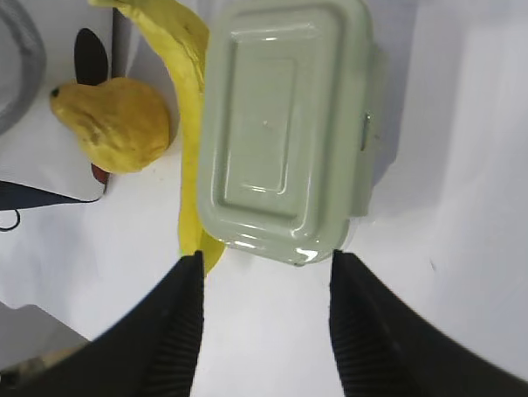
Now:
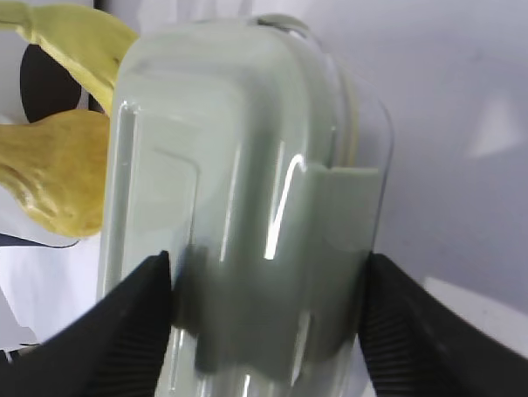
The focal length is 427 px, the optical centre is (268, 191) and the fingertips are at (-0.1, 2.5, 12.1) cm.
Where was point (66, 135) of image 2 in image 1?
[123, 93]
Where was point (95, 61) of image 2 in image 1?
[174, 28]
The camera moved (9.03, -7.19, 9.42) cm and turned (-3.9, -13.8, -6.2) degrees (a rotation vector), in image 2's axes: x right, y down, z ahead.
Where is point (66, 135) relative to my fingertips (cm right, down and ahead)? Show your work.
Match in image 1: (123, 93)
Lens distortion: small
With the camera's turn undone = (123, 93) rotated by (3.9, 13.8, 6.2) degrees = (242, 58)
Shift in x = 242 − 66 = 176 px
Pixels from centre = 242 − 268 = -26 px
Depth = (focal length × move right − pixels from centre × move ahead) / shift = (427 × 9.03 − (-26) × 9.42) / 176 = (3855.81 − (-244.92)) / 176 = 4100.73 / 176 = 23.3 cm
Right of the camera = (x − centre x) × depth / focal length = (66 − 268) × 23.3 / 427 = -11.0 cm
Down from the camera = (y − centre y) × depth / focal length = (135 − 191) × 23.3 / 427 = -3.1 cm
From the fingertips = (right, down, depth) − fingertips = (-11.0, -3.1, 23.3) − (-0.1, 2.5, 12.1) = (-10.9, -5.6, 11.2) cm
Between the fingers? no
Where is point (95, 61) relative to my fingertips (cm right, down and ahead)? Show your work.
Match in image 1: (174, 28)
Lens distortion: small
With the camera's turn undone = (174, 28) rotated by (3.9, 13.8, 6.2) degrees = (297, -7)
Shift in x = 297 − 95 = 202 px
Pixels from centre = 297 − 268 = 29 px
Depth = (focal length × move right − pixels from centre × move ahead) / shift = (427 × 9.03 − 29 × 9.42) / 202 = (3855.81 − 273.18) / 202 = 3582.63 / 202 = 17.7 cm
Right of the camera ≈ -7.1 cm
Down from the camera ≈ -5.3 cm
From the fingertips = (right, down, depth) − fingertips = (-7.1, -5.3, 17.7) − (-0.1, 2.5, 12.1) = (-7.0, -7.8, 5.6) cm
Between the fingers? no
